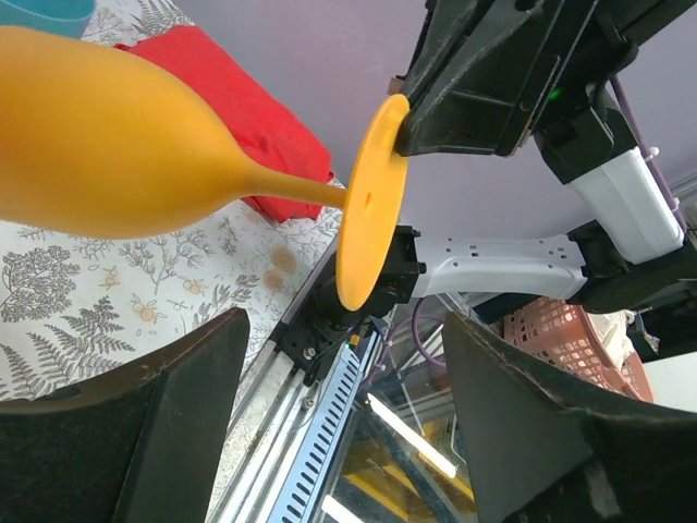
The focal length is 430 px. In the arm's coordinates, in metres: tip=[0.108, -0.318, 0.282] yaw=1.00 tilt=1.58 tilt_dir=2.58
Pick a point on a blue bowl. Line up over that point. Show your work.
Blue bowl: at (49, 21)
Spot straight below the gripper: (340, 320)
Gap right in the picture ≈ -0.151 m
Gap up in the picture ≈ 0.196 m
Picture right, in the arm's axes = (cos(yaw), sin(yaw)) = (cos(1.00), sin(1.00)) = (0.540, 0.841)
Picture up, in the arm's axes = (-sin(yaw), cos(yaw)) = (-0.841, 0.540)
Move = gap right * picture right + gap up * picture up = -0.151 * (0.540, 0.841) + 0.196 * (-0.841, 0.540) = (-0.246, -0.021) m
Target = tip + move = (0.108, -0.318) + (-0.246, -0.021) = (-0.138, -0.339) m
Distance to move = sqrt((-0.246)^2 + (-0.021)^2) = 0.247 m
Lined up before the move (within 0.02 m)? 0.247 >= 0.02, so no
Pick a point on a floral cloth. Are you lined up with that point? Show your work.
Floral cloth: at (88, 305)
Spot straight below the gripper: (340, 320)
Gap right in the picture ≈ -0.047 m
Gap up in the picture ≈ 0.122 m
Picture right, in the arm's axes = (cos(yaw), sin(yaw)) = (cos(1.00), sin(1.00)) = (0.540, 0.841)
Picture up, in the arm's axes = (-sin(yaw), cos(yaw)) = (-0.841, 0.540)
Move = gap right * picture right + gap up * picture up = -0.047 * (0.540, 0.841) + 0.122 * (-0.841, 0.540) = (-0.128, 0.026) m
Target = tip + move = (0.108, -0.318) + (-0.128, 0.026) = (-0.020, -0.292) m
Distance to move = sqrt((-0.128)^2 + 0.026^2) = 0.131 m
Lined up (within 0.02 m)? 0.131 >= 0.02, so no
